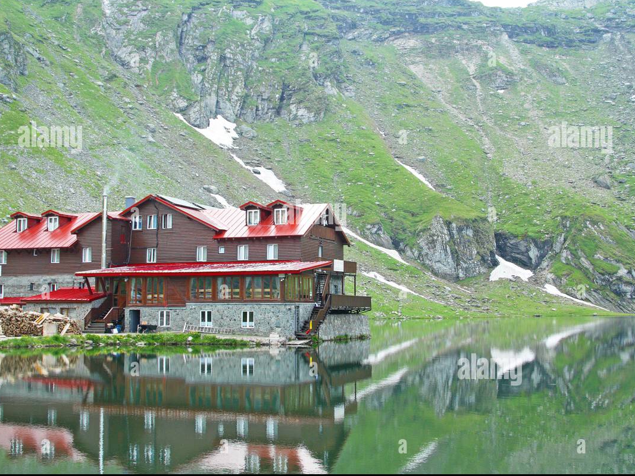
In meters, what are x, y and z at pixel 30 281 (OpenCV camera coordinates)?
(-29.80, 4.48, 72.14)

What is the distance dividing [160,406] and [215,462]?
886 centimetres

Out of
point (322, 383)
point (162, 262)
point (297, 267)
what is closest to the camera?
point (322, 383)

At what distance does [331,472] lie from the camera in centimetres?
1770

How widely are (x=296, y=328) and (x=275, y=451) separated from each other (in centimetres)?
3829

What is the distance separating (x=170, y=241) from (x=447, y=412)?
4737 centimetres

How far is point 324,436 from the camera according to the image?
21974 mm

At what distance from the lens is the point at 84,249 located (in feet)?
232

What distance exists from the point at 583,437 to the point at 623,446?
1.44m

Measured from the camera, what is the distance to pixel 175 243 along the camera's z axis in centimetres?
6887

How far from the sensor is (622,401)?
30.1m

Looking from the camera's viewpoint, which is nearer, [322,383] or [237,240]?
[322,383]

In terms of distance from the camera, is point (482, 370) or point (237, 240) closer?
point (482, 370)

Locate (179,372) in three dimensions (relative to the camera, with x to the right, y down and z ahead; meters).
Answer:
(-7.39, 7.22, 37.26)

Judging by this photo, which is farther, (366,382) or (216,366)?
(216,366)

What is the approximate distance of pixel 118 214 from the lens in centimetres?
7223

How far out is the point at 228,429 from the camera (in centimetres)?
2266

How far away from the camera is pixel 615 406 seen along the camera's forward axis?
28730mm

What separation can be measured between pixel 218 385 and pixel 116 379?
5.39 meters

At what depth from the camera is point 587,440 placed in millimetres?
22091

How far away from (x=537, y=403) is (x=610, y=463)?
959 centimetres

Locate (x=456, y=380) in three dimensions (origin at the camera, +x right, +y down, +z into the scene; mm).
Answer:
(7072, 7274, 35579)

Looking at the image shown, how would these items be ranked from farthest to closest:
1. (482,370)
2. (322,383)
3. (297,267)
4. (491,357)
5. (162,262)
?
1. (162,262)
2. (297,267)
3. (491,357)
4. (482,370)
5. (322,383)
